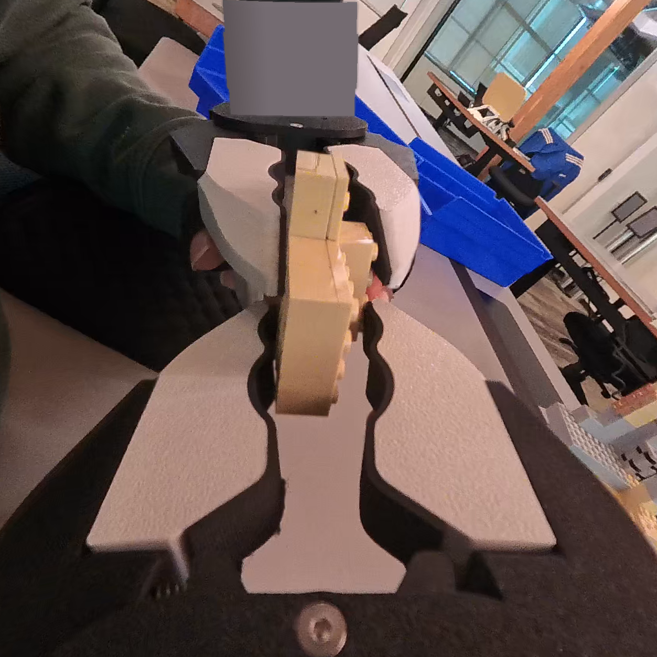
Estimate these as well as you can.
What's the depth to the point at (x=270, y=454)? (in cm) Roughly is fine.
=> About 8 cm
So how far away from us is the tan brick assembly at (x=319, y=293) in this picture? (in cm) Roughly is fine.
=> About 9 cm
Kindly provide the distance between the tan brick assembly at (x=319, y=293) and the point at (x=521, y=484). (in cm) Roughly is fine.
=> About 5 cm
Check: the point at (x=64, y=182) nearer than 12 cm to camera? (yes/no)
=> No
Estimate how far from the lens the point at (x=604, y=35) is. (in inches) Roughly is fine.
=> About 154 in
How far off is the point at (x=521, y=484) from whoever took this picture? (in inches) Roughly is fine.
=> About 3 in
